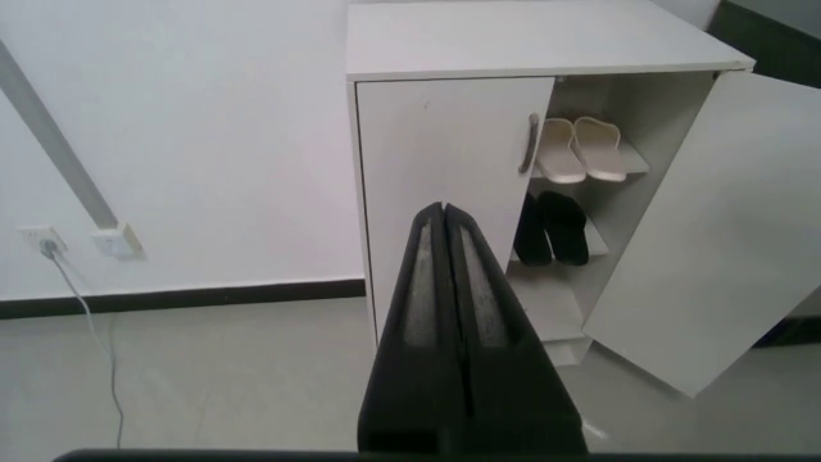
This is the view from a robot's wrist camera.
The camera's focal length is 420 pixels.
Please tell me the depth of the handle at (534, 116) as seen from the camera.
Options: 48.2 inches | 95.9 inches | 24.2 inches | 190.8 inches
24.2 inches
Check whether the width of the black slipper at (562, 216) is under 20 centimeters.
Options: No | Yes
Yes
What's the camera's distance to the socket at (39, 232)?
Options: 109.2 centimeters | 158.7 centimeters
109.2 centimeters
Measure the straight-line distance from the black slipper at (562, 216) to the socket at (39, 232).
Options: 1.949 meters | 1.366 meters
1.366 meters
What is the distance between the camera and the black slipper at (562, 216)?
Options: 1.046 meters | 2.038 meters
1.046 meters
